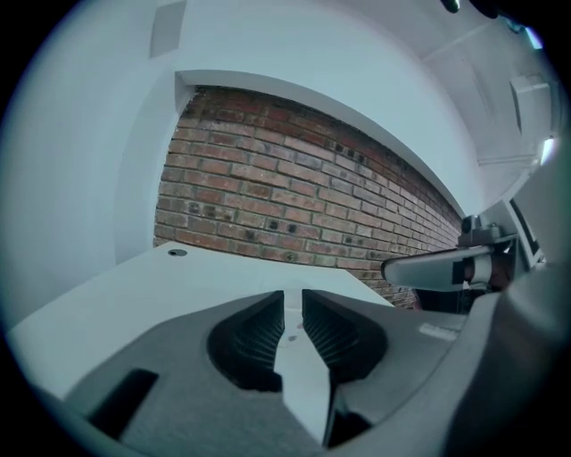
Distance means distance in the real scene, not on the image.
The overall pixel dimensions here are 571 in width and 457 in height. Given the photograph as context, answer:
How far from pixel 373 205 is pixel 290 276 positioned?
544 mm

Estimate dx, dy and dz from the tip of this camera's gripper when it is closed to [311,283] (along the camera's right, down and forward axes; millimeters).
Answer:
(72, 133, 319)

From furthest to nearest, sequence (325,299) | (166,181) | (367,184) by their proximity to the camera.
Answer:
(367,184), (166,181), (325,299)

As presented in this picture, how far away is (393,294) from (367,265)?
443mm

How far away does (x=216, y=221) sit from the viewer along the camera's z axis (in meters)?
0.480

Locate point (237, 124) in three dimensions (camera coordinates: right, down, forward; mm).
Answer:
(-200, -415, 444)

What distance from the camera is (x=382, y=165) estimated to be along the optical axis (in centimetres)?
60.8

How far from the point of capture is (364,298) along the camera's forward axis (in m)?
0.366

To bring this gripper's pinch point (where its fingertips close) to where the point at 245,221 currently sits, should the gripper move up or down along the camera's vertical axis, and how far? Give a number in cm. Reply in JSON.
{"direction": "up", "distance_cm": 7.7}

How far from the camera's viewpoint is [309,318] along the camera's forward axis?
0.094m

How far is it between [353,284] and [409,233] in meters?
0.638

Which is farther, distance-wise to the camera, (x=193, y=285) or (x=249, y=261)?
(x=249, y=261)

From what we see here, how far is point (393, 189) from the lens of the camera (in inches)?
25.38

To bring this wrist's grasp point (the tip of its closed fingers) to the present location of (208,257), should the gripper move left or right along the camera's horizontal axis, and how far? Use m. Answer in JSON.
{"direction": "left", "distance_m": 0.284}

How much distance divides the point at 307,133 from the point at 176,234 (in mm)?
686

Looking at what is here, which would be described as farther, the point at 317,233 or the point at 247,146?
the point at 317,233

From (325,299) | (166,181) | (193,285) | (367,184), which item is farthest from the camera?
(367,184)

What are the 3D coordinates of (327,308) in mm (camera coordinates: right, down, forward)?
(24, 48, 72)

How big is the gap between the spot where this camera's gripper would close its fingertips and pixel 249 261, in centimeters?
41.8

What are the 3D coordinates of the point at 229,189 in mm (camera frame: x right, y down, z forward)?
(-219, -145, 475)

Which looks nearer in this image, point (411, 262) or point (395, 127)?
point (411, 262)

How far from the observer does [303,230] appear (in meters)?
0.558

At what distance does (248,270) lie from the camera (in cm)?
42.0

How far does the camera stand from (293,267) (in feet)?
1.752

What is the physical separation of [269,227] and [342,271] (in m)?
0.386

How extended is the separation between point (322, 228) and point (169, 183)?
26.18 inches

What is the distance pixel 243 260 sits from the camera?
0.488m
